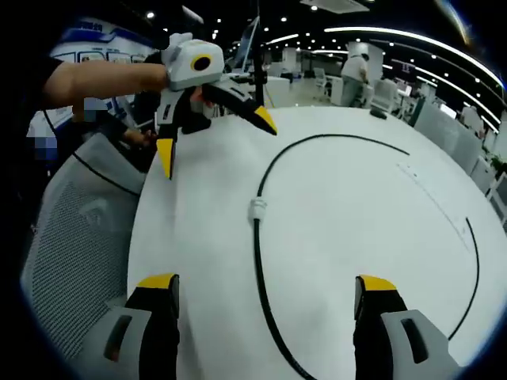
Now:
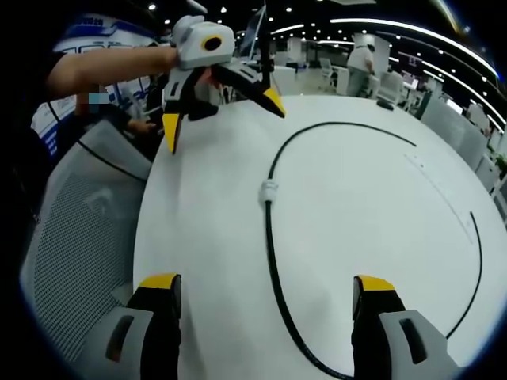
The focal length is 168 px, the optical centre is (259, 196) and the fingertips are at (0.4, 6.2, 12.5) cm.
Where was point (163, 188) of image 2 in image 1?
[156, 202]
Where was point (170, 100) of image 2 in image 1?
[163, 124]
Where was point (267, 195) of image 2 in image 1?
[256, 213]
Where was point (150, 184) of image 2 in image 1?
[143, 199]
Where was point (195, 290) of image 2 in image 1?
[192, 296]
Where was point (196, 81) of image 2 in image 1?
[188, 98]
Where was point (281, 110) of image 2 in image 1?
[273, 128]
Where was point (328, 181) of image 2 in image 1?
[319, 195]
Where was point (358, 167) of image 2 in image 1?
[350, 180]
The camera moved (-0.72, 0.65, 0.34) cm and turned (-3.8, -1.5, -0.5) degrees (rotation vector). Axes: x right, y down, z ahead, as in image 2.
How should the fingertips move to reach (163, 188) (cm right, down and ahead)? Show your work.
Same point in image 1: (156, 202)
Lens distortion: too large to triangulate
Depth by eye ~ 25.2 cm
Right of the camera ~ -16.3 cm
Down from the camera ~ -1.5 cm
Offset = (right, down, depth) - fingertips = (-16.3, -1.5, 25.2) - (0.4, 6.2, 12.5) = (-16.7, -7.7, 12.7) cm
Is that point where the fingertips would close? no
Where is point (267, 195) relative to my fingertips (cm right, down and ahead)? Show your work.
Same point in image 1: (256, 213)
Lens distortion: small
Without the rotation = (256, 213) rotated by (3.8, 1.5, 0.5) degrees = (260, 202)
Disparity in x = 260 - 267 = -7 px, too small to triangulate
Depth by eye ~ 21.1 cm
Right of the camera = (x - centre x) * depth / focal length = (267 - 259) * 21.1 / 168 = 1.0 cm
Down from the camera = (y - centre y) * depth / focal length = (195 - 196) * 21.1 / 168 = -0.1 cm
Offset = (right, down, depth) - fingertips = (1.0, -0.1, 21.1) - (0.4, 6.2, 12.5) = (0.6, -6.3, 8.6) cm
Is that point where the fingertips would close? no
